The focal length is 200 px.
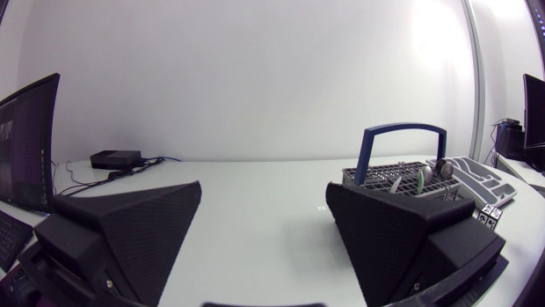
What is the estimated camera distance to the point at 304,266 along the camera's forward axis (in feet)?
0.917

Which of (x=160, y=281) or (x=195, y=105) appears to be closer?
(x=160, y=281)

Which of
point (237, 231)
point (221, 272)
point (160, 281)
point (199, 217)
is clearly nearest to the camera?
point (160, 281)

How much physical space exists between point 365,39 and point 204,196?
0.865 metres

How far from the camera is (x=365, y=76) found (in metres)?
0.742

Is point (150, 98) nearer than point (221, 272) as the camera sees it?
No

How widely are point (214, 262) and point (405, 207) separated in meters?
0.311

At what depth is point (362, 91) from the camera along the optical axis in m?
0.761

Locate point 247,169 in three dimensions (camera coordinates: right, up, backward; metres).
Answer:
(-0.089, -0.057, -0.709)

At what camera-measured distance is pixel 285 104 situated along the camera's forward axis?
758mm

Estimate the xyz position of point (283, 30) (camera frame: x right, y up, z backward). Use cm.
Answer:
(4.8, 47.8, -67.1)

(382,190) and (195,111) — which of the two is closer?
(382,190)

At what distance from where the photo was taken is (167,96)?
0.714 m

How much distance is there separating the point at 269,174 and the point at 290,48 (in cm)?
48.2

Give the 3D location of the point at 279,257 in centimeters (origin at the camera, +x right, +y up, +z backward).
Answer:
(1.4, -17.4, -30.2)

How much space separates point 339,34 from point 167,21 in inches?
28.82

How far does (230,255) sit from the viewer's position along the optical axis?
301mm

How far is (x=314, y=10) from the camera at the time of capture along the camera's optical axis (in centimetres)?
65.0

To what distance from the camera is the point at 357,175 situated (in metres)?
0.292

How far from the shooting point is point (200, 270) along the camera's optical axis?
0.259 m

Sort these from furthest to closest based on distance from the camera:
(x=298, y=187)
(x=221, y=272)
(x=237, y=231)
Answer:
(x=298, y=187) → (x=237, y=231) → (x=221, y=272)

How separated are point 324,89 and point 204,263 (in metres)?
0.718

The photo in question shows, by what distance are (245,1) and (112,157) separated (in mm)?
833
